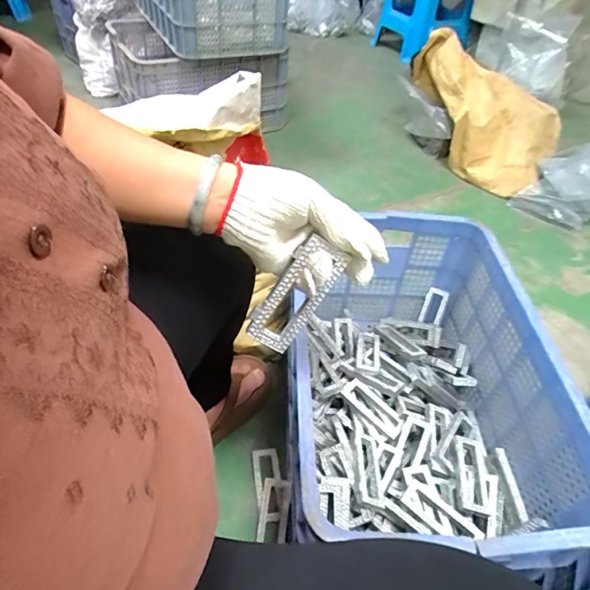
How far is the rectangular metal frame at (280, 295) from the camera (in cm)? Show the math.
Endpoints: (331, 245), (260, 343)
True span ≈ 10.9 cm
Apparent span = √((331 − 260)² + (343 − 245)²) = 121 px
Focal length ≈ 440 px
Distance = focal length × true span / apparent span = 440 × 10.9 / 121 = 39.6 cm
